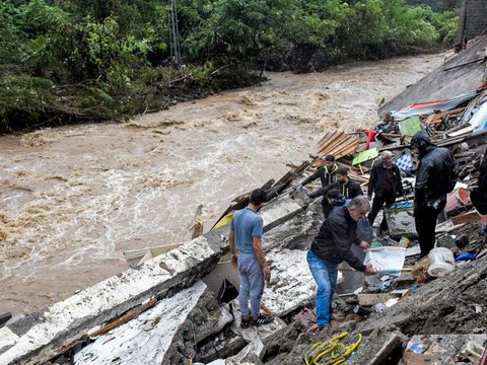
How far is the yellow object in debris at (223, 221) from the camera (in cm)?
772.7
